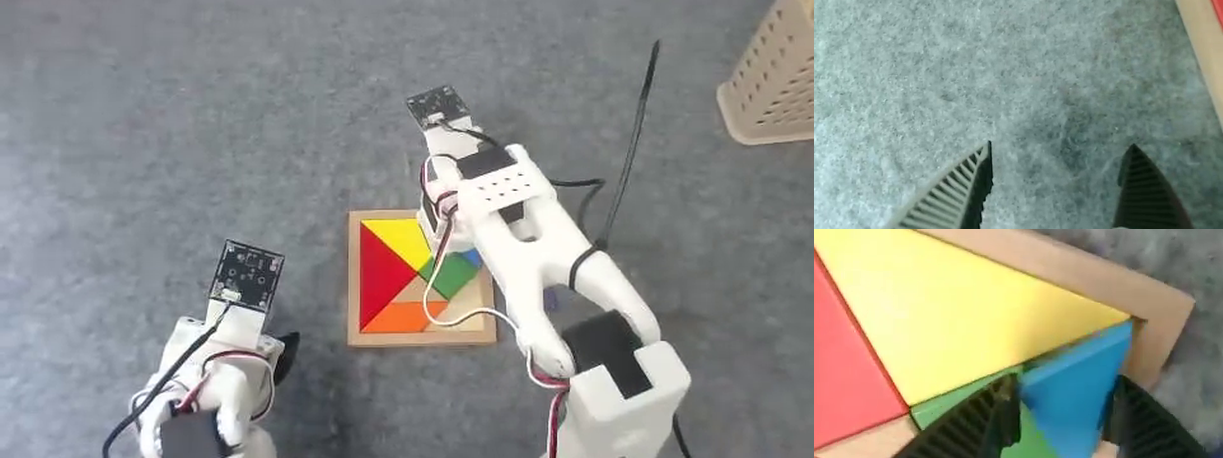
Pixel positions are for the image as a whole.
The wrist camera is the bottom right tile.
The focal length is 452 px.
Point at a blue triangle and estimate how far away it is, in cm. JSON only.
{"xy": [1078, 383], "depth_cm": 11.8}
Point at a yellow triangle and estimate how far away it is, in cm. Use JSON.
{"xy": [943, 309], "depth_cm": 12.1}
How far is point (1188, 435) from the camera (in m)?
0.100
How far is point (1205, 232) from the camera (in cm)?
12.5
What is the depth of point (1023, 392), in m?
0.119
